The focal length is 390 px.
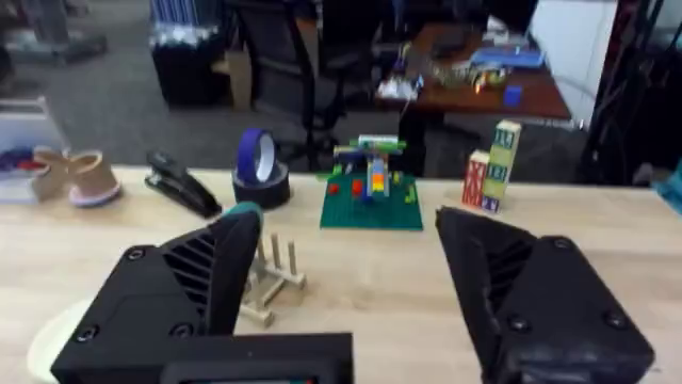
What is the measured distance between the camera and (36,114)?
68.3 centimetres

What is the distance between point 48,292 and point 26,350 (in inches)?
3.41

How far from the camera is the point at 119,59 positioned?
473.4 centimetres

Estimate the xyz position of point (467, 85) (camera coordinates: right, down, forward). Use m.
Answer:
(0.472, -0.390, 1.512)

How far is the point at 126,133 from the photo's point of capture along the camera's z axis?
2.95 m

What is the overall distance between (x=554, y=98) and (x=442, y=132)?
142.6 centimetres

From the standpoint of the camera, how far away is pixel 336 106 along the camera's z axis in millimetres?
2053

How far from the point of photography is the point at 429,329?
449mm

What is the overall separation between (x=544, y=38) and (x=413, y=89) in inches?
38.05

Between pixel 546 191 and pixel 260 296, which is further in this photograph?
pixel 546 191

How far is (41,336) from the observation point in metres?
0.44

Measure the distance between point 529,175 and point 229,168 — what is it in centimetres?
186.3

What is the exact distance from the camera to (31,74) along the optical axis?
4195 mm

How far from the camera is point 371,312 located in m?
0.47

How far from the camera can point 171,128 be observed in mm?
3022

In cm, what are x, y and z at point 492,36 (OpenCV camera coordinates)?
(77.1, -78.5, 204.3)

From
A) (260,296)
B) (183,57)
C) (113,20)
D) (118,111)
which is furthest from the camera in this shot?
(113,20)

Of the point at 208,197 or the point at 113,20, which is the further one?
the point at 113,20

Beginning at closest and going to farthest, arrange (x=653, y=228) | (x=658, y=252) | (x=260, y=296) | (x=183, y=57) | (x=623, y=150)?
(x=260, y=296) < (x=658, y=252) < (x=653, y=228) < (x=623, y=150) < (x=183, y=57)

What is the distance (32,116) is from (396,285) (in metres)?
0.68

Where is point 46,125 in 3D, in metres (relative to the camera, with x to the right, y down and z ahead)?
(-0.525, -0.107, 0.682)

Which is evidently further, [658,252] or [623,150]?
[623,150]

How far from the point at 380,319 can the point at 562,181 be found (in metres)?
2.22
